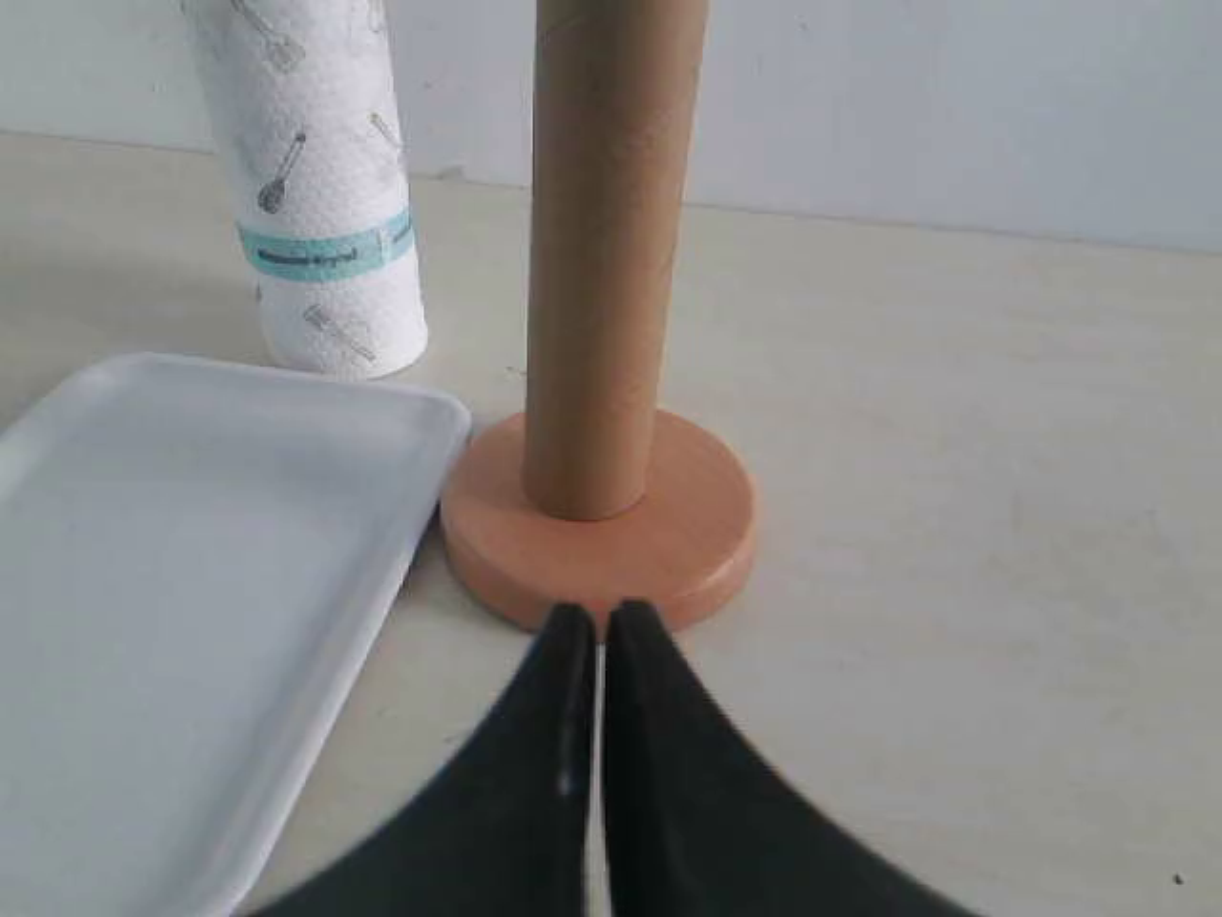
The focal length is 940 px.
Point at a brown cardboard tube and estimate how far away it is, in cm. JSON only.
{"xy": [602, 247], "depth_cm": 30.0}
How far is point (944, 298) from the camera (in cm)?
56.8
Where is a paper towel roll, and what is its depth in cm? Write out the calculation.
Location: (316, 182)
Edges: (233, 195), (405, 171)
Apparent span = sqrt((405 - 233)^2 + (195 - 171)^2) = 174 px
True span: about 7.6 cm
Depth = focal length * true span / apparent span = 940 * 7.6 / 174 = 41.1 cm
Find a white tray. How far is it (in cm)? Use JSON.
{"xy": [172, 574], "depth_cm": 35.9}
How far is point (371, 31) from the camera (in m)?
0.39
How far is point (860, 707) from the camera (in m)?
0.32
